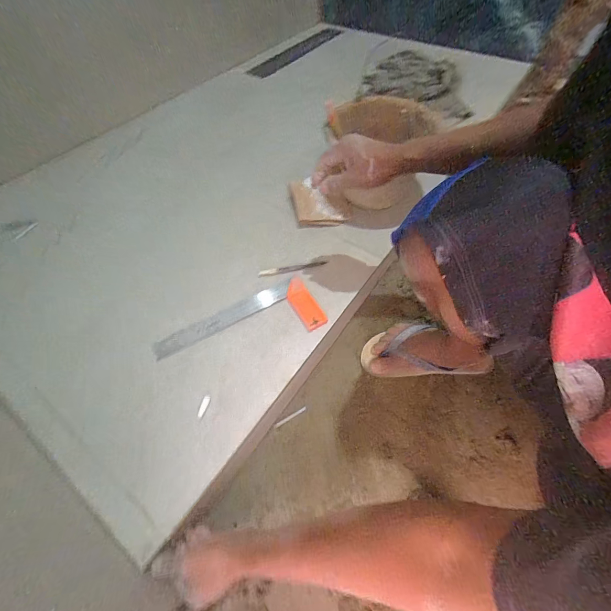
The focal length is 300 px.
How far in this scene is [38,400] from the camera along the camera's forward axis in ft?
1.603

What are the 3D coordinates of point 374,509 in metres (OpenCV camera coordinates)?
(0.076, 0.225, 0.332)

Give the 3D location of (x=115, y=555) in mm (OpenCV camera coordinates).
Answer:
(-245, 323, 387)

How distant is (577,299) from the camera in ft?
0.710

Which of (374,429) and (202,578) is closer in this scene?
(202,578)

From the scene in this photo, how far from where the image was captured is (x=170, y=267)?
0.586 meters

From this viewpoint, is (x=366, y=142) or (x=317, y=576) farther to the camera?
(x=366, y=142)

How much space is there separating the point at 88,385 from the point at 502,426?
73.5cm

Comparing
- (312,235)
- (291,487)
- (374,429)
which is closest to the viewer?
(291,487)

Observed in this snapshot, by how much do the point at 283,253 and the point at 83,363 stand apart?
42.2 centimetres

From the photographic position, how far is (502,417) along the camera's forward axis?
0.555 metres

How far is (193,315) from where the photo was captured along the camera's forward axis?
1.911ft

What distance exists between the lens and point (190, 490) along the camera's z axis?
435 mm

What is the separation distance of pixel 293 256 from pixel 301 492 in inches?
17.56

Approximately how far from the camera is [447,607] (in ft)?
0.813

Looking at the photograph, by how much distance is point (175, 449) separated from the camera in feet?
1.524

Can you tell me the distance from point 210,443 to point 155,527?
0.394 ft

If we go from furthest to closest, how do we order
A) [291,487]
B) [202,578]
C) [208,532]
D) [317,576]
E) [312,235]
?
[312,235]
[291,487]
[208,532]
[202,578]
[317,576]

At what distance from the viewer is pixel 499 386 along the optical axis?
575 mm

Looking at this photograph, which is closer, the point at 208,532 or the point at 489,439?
the point at 208,532

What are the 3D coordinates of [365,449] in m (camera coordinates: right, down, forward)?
(0.108, 0.259, 0.540)

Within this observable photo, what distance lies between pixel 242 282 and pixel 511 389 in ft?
1.835

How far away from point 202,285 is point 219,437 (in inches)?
11.34
